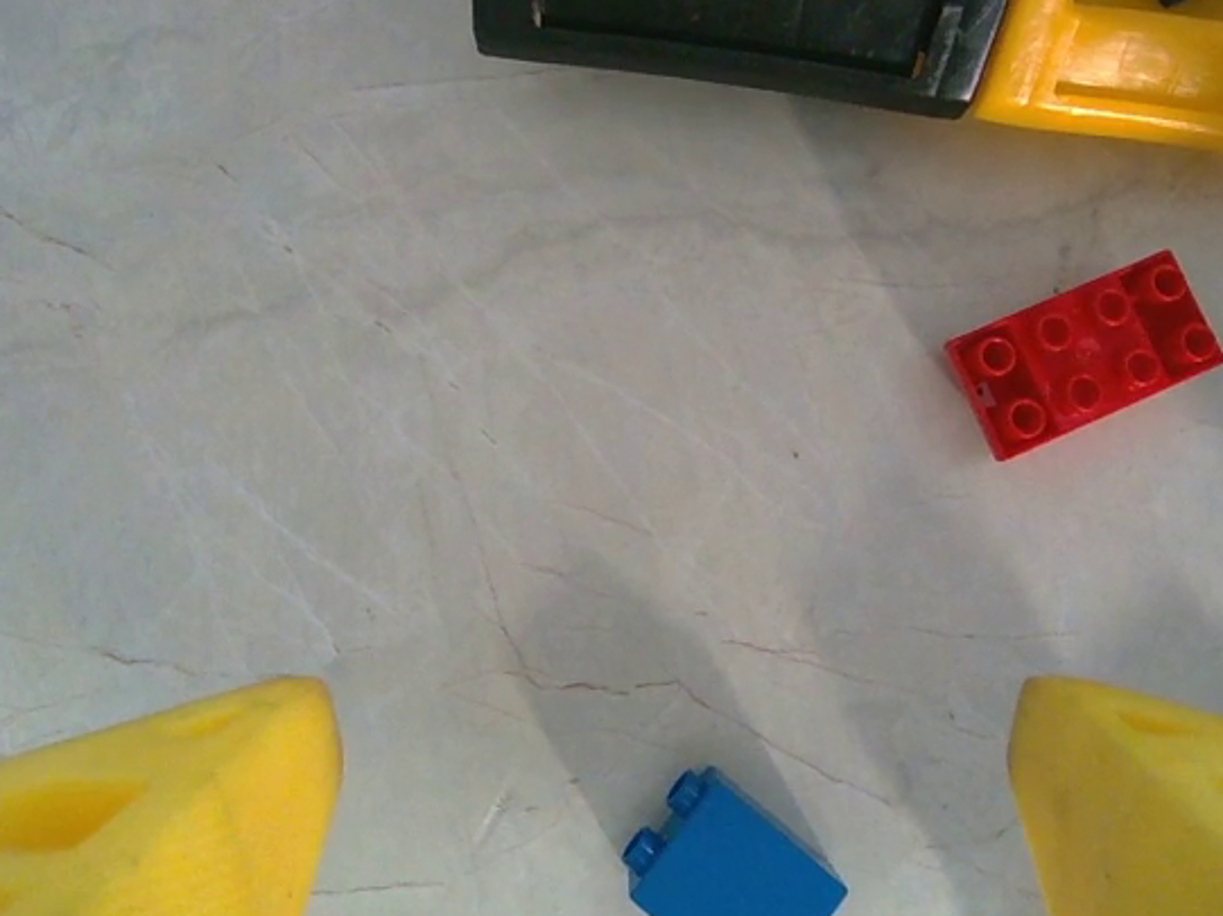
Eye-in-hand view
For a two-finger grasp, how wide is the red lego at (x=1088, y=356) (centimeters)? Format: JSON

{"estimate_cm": 3.2}

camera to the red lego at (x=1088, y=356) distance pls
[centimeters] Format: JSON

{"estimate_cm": 21.4}

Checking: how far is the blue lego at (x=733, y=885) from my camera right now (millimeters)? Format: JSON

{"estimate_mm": 195}

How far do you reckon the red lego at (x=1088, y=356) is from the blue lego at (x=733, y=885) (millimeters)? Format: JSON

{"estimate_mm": 148}

